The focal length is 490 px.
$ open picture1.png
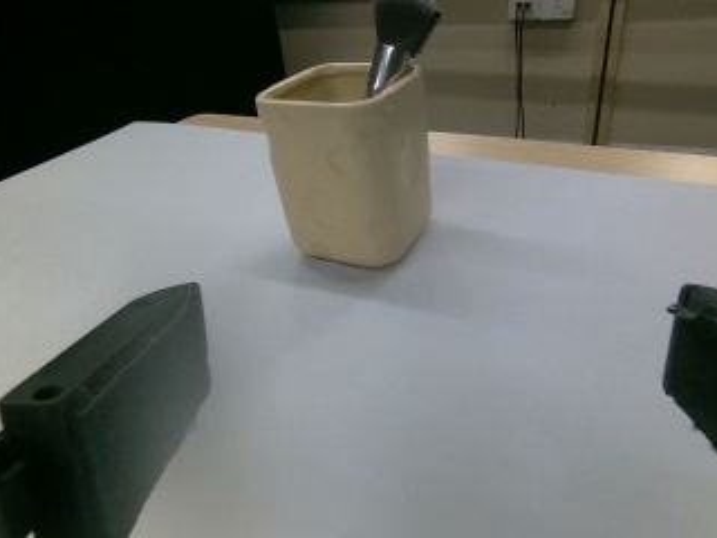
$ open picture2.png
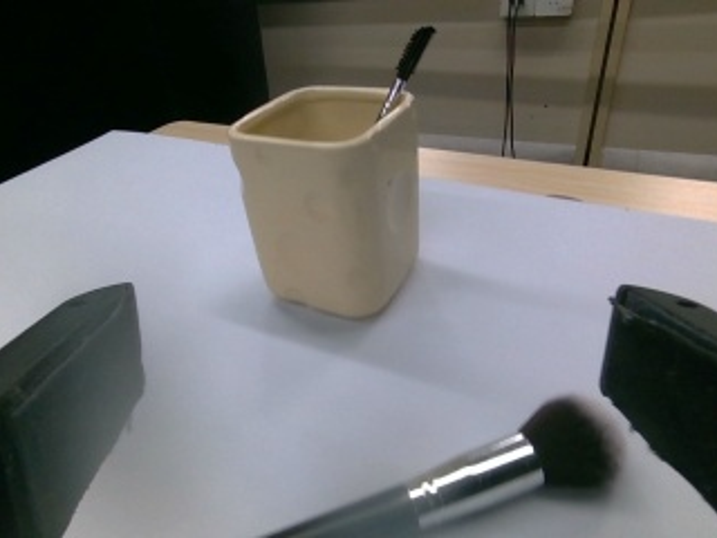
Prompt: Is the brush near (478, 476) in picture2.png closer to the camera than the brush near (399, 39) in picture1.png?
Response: yep

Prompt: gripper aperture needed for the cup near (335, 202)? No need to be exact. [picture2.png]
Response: 4 inches

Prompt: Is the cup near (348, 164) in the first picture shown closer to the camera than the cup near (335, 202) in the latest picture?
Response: nope

